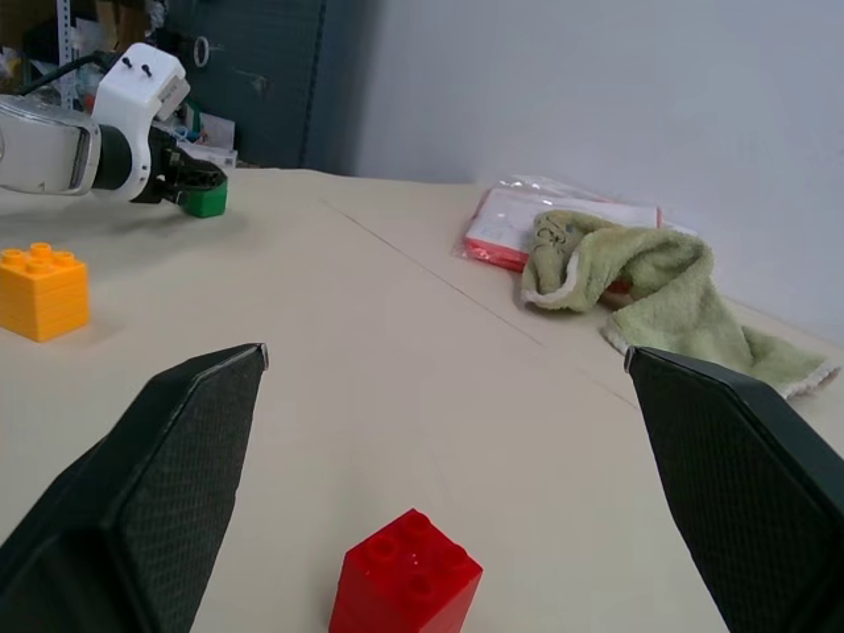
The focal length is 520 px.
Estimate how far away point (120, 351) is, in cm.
28.0
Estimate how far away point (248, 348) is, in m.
0.091
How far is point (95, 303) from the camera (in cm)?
31.7
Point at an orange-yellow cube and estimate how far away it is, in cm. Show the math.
Position in the image: (42, 280)
Endpoints: (44, 244), (44, 339)
Size in pixels = 339 - 244 = 95 px
True size ≈ 5.0 cm
Distance from the camera = focal length × true size / size in pixels = 520 × 5.0 / 95 = 27.4 cm
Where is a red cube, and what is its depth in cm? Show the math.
Position in the image: (409, 580)
Endpoints: (342, 571), (482, 571)
Size in pixels = 482 - 342 = 140 px
True size ≈ 4.2 cm
Distance from the camera = focal length × true size / size in pixels = 520 × 4.2 / 140 = 15.6 cm
